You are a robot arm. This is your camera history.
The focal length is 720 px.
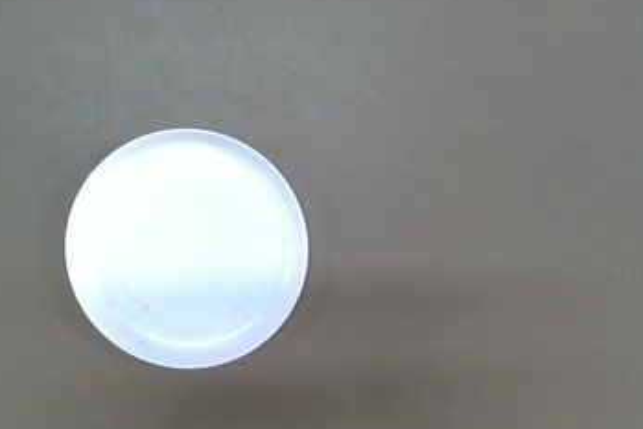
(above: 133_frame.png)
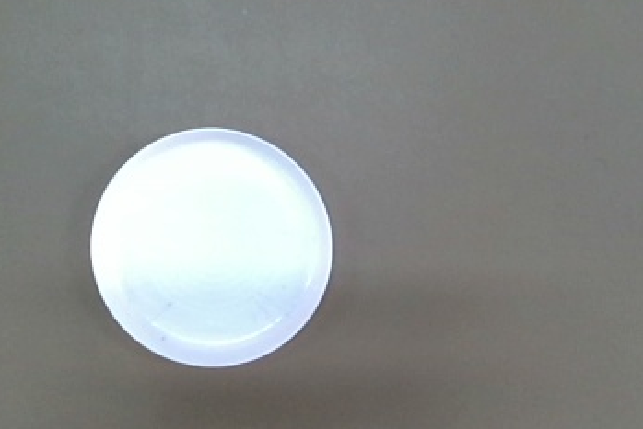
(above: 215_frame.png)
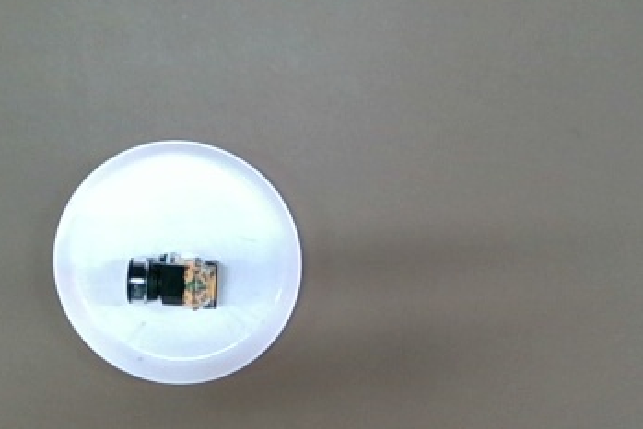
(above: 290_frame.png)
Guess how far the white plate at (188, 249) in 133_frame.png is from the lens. Approximately 56.0 cm.
